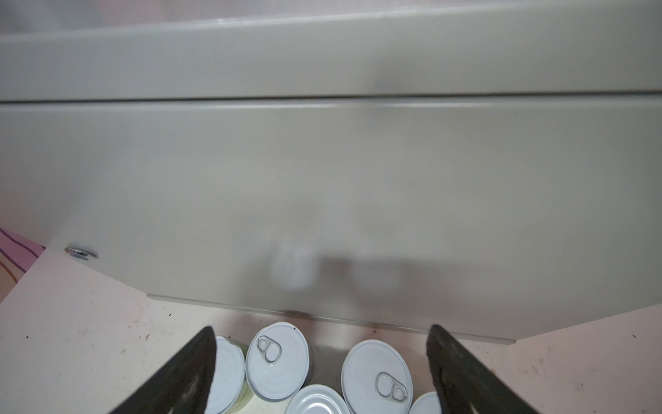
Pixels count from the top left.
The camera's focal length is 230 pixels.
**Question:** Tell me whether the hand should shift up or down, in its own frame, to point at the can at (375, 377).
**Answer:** Down.

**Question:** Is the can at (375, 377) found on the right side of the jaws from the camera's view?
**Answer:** Yes.

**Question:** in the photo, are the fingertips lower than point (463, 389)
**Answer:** No.

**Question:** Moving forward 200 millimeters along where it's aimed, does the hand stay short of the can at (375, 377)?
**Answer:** No.

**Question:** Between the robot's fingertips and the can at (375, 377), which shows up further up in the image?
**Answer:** The robot's fingertips.

